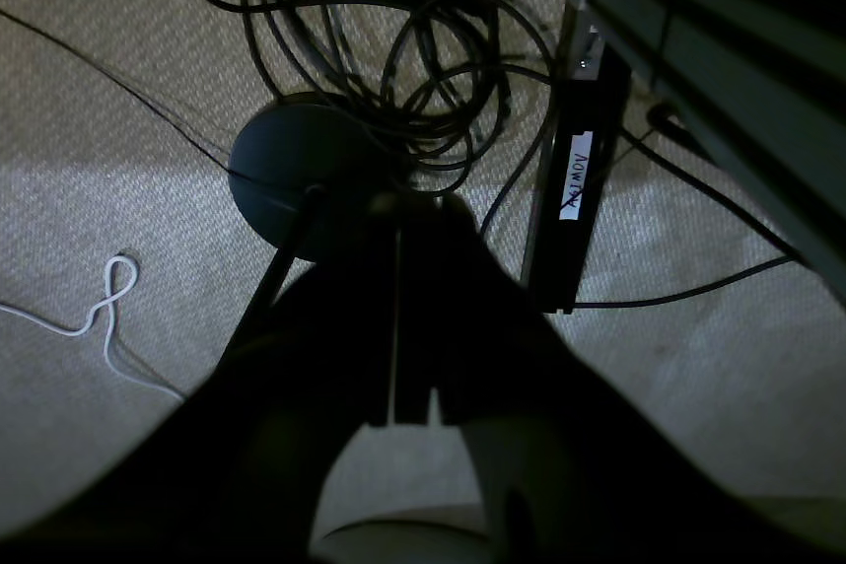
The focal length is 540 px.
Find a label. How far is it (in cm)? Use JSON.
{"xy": [582, 141], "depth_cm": 64.8}
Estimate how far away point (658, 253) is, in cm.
79.4
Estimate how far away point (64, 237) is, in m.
0.87
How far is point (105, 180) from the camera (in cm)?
79.8
